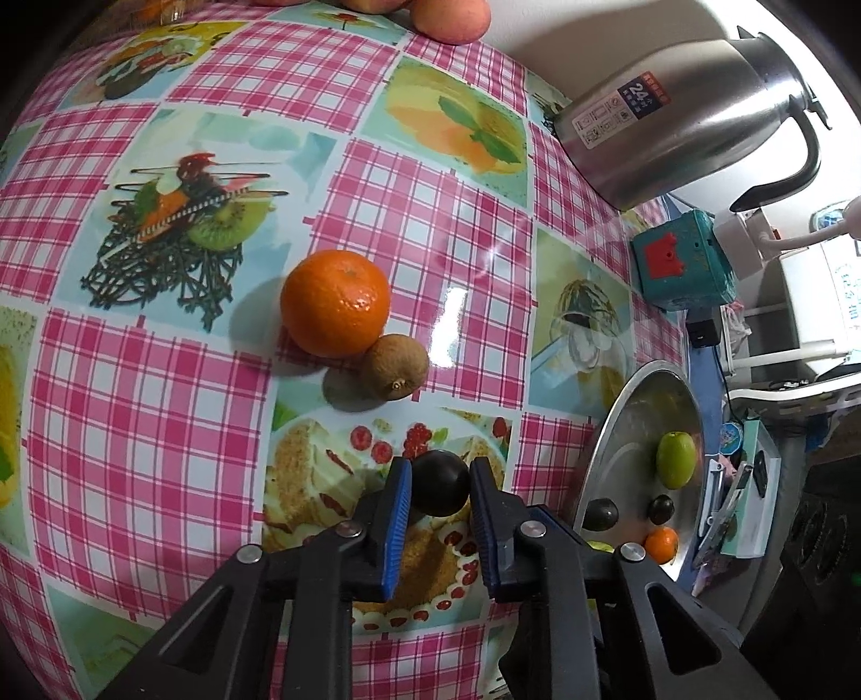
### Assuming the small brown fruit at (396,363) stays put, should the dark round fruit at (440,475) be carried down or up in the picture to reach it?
up

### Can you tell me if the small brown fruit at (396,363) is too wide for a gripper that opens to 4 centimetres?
no

